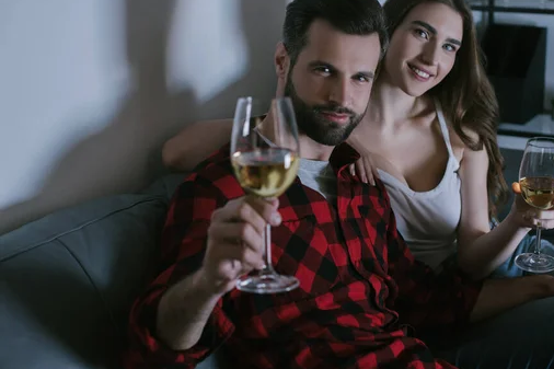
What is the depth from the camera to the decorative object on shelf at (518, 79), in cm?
336.9
